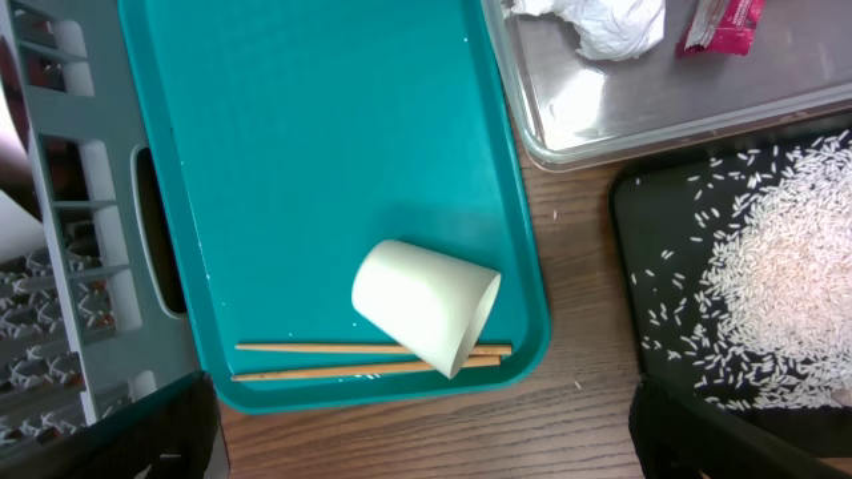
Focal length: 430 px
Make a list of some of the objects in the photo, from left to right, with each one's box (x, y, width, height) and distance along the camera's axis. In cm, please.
- gray plastic basket: [0, 0, 198, 428]; 35.3 cm
- teal tray: [120, 0, 430, 414]; 35.7 cm
- wooden chopstick: [232, 355, 269, 27]; 33.9 cm
- wooden chopstick: [236, 343, 277, 14]; 32.1 cm
- white cup: [351, 241, 150, 137]; 26.4 cm
- clear plastic container: [482, 0, 370, 172]; 29.4 cm
- black tray: [608, 113, 244, 345]; 28.4 cm
- pink wrapper: [679, 0, 86, 56]; 23.0 cm

